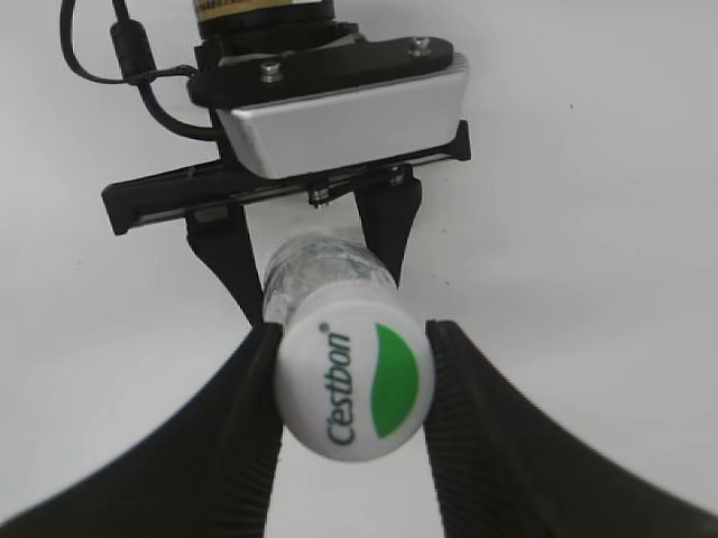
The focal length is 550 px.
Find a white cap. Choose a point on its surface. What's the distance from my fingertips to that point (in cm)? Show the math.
Where the fingertips would meet: pixel (356, 363), depth ≈ 12.1 cm
White cap: pixel (353, 387), depth ≈ 9.5 cm
Ahead = object depth - fingertip depth = 9.5 - 12.1 = -2.6 cm
Right of the fingertips ≈ 0.0 cm
Down from the fingertips ≈ -0.1 cm
Distance = √(ahead² + right² + down²) = √((-2.6)² + 0.0² + (-0.1)²) = 2.6 cm
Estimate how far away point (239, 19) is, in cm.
19.7
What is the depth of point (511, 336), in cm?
34.6
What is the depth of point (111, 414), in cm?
31.8
